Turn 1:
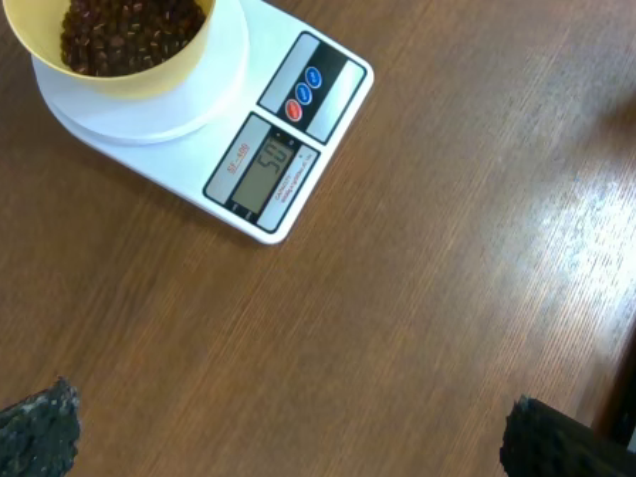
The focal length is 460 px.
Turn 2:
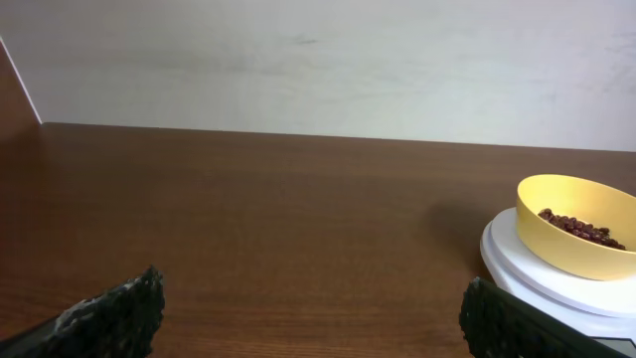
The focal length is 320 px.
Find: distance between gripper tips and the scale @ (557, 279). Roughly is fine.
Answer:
~29 centimetres
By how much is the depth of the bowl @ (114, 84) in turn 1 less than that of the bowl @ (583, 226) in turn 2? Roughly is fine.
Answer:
7 centimetres
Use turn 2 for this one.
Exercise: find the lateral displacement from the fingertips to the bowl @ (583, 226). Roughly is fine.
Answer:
27 centimetres right
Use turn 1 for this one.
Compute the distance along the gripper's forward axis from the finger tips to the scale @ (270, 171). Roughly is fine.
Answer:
~24 centimetres
